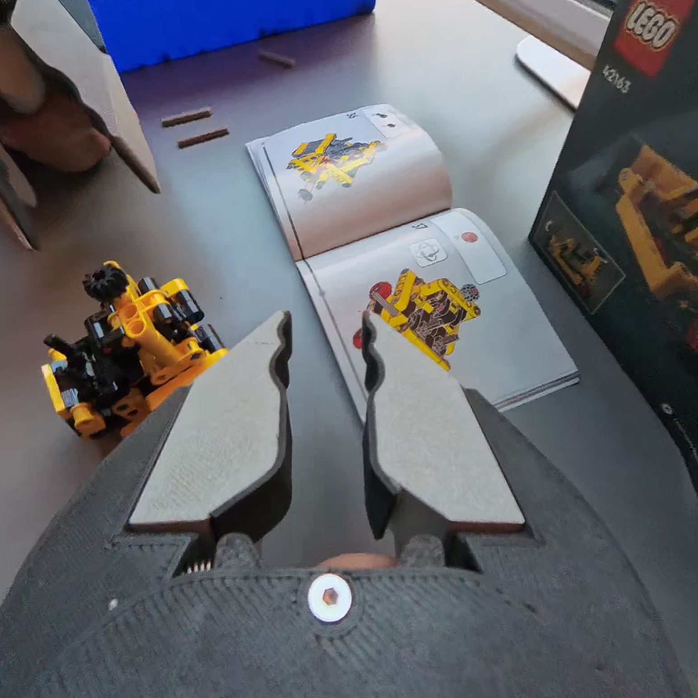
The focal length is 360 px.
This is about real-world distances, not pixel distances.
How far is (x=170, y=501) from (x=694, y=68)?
166 millimetres

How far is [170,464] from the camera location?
0.07m

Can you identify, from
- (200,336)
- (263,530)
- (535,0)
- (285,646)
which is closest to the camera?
(285,646)

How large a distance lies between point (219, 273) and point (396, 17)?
0.31m

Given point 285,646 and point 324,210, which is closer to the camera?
point 285,646

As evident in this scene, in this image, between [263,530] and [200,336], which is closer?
[263,530]

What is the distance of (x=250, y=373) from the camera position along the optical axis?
0.10 m

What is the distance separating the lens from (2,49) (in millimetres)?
168

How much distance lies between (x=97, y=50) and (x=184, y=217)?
8.8 centimetres

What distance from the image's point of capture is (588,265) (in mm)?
170

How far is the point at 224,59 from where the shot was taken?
1.042ft

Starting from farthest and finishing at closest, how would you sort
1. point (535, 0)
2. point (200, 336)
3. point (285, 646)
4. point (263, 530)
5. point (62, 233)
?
point (62, 233) → point (535, 0) → point (200, 336) → point (263, 530) → point (285, 646)

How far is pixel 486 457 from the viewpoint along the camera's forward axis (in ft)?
0.25

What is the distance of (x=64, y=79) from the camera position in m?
0.16

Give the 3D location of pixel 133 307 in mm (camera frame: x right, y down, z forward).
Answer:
(-80, -15, 129)

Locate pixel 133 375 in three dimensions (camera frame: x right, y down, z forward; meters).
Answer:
(-0.088, 0.011, 0.142)

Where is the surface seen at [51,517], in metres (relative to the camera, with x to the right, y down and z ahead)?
(-0.133, 0.075, 0.153)

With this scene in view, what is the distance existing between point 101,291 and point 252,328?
82mm

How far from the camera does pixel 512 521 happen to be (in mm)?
65

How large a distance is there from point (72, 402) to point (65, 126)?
182 mm

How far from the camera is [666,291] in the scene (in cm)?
13.5

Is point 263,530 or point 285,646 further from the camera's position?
point 263,530

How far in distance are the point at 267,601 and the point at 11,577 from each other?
17.2 cm
